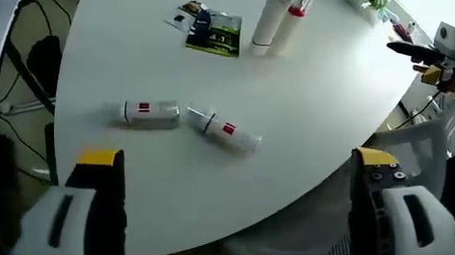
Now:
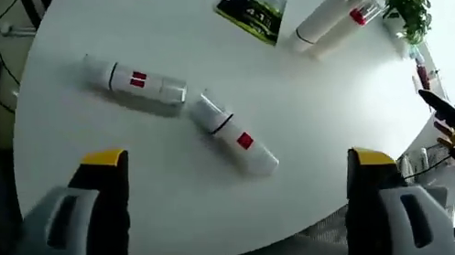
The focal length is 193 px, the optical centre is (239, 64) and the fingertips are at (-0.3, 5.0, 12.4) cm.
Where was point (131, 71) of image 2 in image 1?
[138, 104]
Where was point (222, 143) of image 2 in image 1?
[214, 136]
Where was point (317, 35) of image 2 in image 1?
[269, 37]
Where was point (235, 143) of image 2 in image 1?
[223, 132]
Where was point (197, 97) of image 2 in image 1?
[186, 109]
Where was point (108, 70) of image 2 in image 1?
[122, 108]
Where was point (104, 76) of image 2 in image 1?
[120, 113]
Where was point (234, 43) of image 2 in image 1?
[205, 65]
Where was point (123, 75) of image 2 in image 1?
[132, 108]
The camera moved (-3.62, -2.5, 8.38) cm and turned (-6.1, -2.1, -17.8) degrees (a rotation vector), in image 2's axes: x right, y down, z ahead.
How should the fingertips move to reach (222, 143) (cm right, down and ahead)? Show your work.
Match in image 1: (214, 136)
Lens distortion: small
With the camera's turn undone = (214, 136) rotated by (6.1, 2.1, 17.8) degrees = (205, 104)
Parallax in y = 104 - 143 = -39 px
Pixels from centre = 104 - 64 = 40 px
Depth = (focal length * move down - pixels from centre * move ahead) / parallax = (193 * (-2.5) - 40 * 8.38) / (-39) = (-482.5 - 335.2) / (-39) = -817.7 / (-39) = 21.0 cm
Right of the camera ~ -2.0 cm
Down from the camera ~ 9.0 cm
Offset = (right, down, depth) - fingertips = (-2.0, 9.0, 21.0) - (-0.3, 5.0, 12.4) = (-1.7, 4.0, 8.6) cm
Between the fingers? no
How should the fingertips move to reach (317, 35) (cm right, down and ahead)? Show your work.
Match in image 1: (269, 37)
Lens distortion: too large to triangulate
Estimated depth ~ 30.7 cm
Right of the camera ~ 13.1 cm
Down from the camera ~ -5.0 cm
Offset = (right, down, depth) - fingertips = (13.1, -5.0, 30.7) - (-0.3, 5.0, 12.4) = (13.4, -10.0, 18.3) cm
Between the fingers? no
